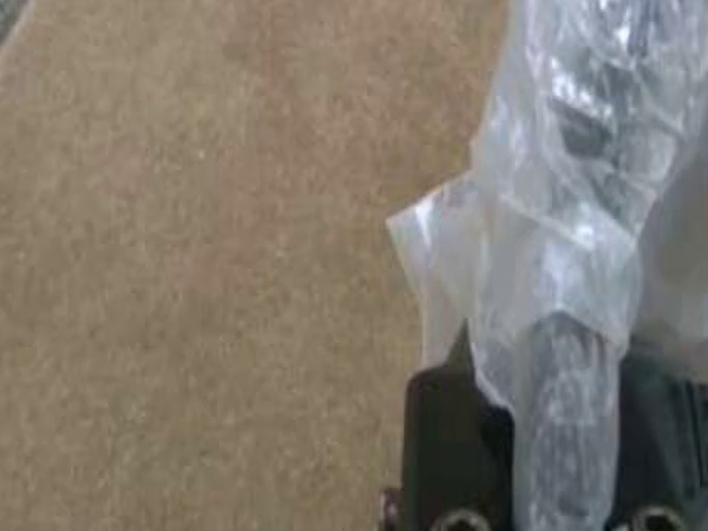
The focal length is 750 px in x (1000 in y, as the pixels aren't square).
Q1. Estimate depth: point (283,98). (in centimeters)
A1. 55.8 cm

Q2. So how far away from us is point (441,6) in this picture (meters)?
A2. 0.614 m

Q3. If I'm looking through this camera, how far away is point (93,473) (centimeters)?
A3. 43.0 cm

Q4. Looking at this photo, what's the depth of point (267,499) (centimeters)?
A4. 42.8 cm

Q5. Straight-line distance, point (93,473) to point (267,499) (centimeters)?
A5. 9.6 cm

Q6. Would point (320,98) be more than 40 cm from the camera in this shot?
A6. Yep

